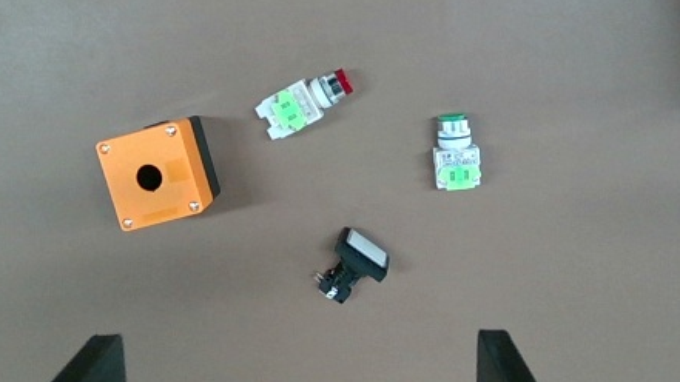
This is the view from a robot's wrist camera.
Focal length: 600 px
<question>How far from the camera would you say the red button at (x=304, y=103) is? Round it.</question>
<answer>It's 51 centimeters away.</answer>
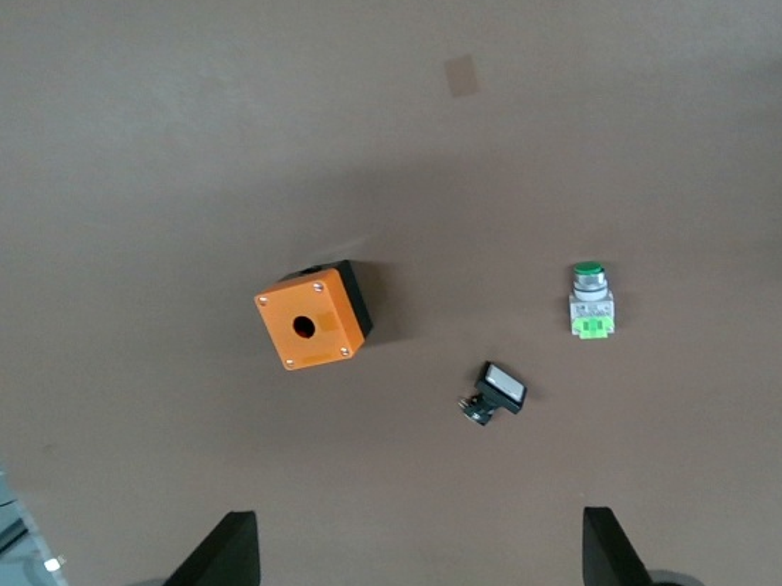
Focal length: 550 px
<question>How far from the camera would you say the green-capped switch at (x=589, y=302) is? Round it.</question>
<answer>It's 48 centimeters away.</answer>
